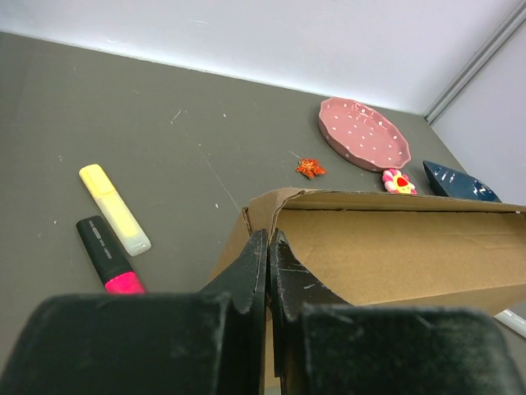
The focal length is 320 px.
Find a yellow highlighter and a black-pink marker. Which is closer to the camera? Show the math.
Yellow highlighter: pixel (128, 230), depth ≈ 32.0 cm
Black-pink marker: pixel (119, 279), depth ≈ 28.2 cm
Depths: 28.2 < 32.0
Answer: black-pink marker
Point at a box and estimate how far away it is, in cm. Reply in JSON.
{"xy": [380, 248], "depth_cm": 18.4}
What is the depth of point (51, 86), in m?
0.42
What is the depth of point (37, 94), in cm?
40.3
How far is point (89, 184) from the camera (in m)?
0.34
